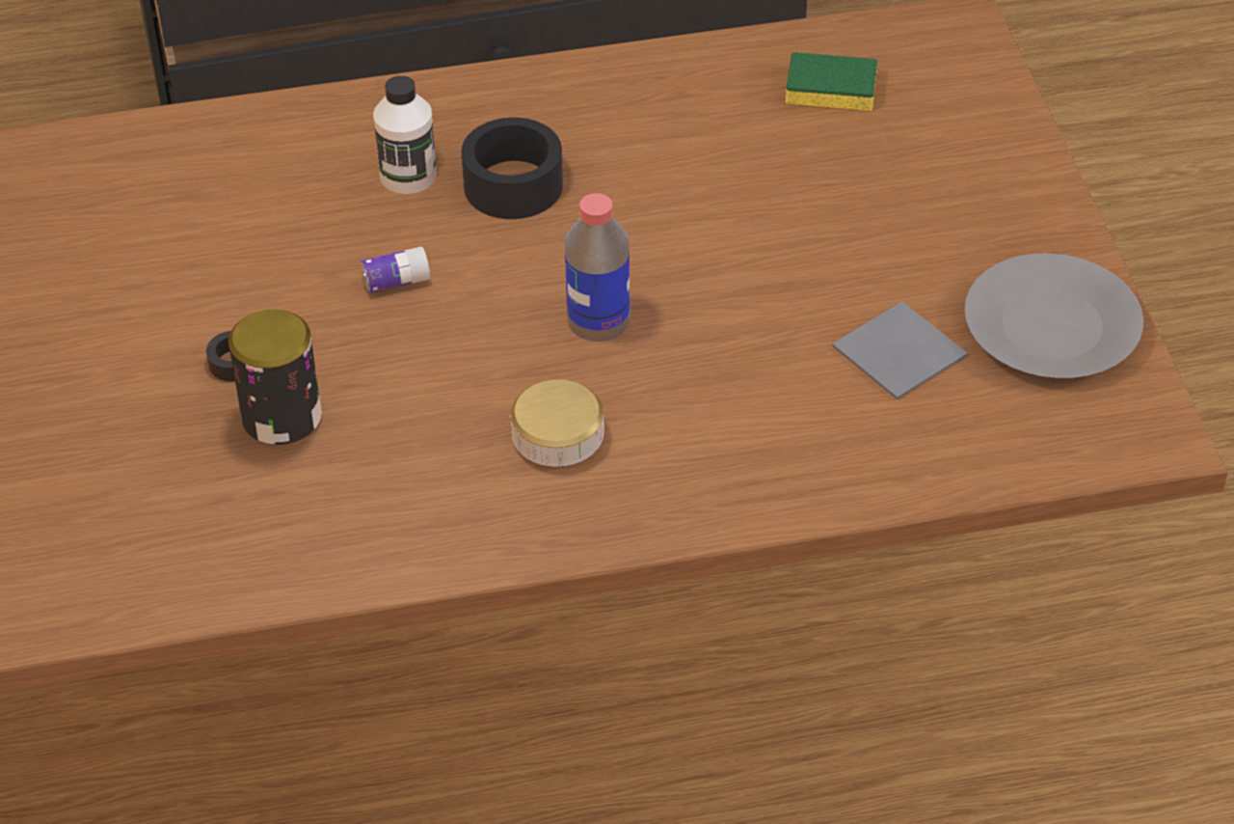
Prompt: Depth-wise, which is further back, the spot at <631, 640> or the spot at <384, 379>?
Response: spot at <631, 640>

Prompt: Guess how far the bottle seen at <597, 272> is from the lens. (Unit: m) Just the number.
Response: 2.38

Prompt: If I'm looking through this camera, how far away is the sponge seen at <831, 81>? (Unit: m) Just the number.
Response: 2.67

